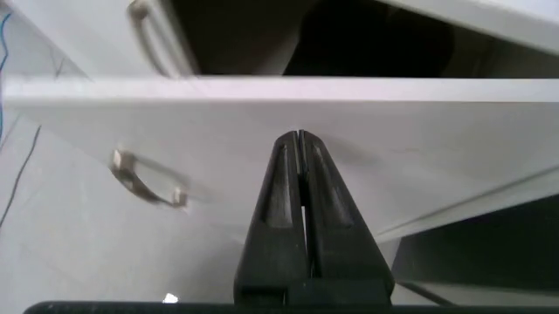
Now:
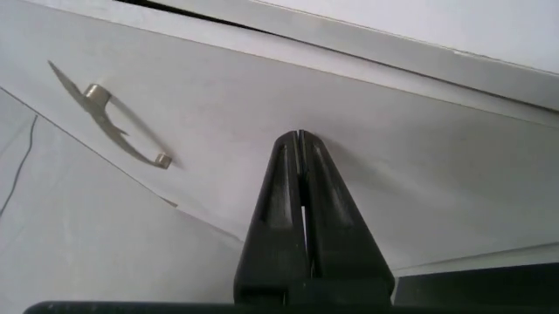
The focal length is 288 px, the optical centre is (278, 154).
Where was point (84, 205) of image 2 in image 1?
[101, 167]
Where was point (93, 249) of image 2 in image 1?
[109, 209]
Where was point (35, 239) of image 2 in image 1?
[54, 195]
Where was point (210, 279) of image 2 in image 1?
[218, 243]
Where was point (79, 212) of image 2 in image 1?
[96, 173]
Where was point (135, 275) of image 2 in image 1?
[148, 234]
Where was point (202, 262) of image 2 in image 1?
[211, 227]
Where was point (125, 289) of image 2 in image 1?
[138, 246]
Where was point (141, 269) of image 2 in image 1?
[153, 229]
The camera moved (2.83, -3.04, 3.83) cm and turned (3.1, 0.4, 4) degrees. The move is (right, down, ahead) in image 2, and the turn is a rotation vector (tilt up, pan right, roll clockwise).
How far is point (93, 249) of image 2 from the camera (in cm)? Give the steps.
Match in image 1: (109, 209)
Lens distortion: small
Without the rotation = (109, 209) rotated by (-3.1, -0.4, -4) degrees = (109, 238)
Shift in x = 109 − 93 = 16 px
Pixels from centre = 109 − 278 = -169 px
Depth = (focal length × move right − pixels from centre × move ahead) ÷ shift = (288 × 2.83 − (-169) × 3.83) ÷ 16 = (815.04 − (-647.27)) ÷ 16 = 1462.31 ÷ 16 = 91.4 cm
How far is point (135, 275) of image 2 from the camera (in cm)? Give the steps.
Match in image 1: (148, 234)
Lens distortion: small
Without the rotation = (148, 234) rotated by (-3.1, -0.4, -4) degrees = (150, 261)
Shift in x = 150 − 135 = 15 px
Pixels from centre = 150 − 278 = -128 px
Depth = (focal length × move right − pixels from centre × move ahead) ÷ shift = (288 × 2.83 − (-128) × 3.83) ÷ 15 = (815.04 − (-490.24)) ÷ 15 = 1305.28 ÷ 15 = 87.0 cm
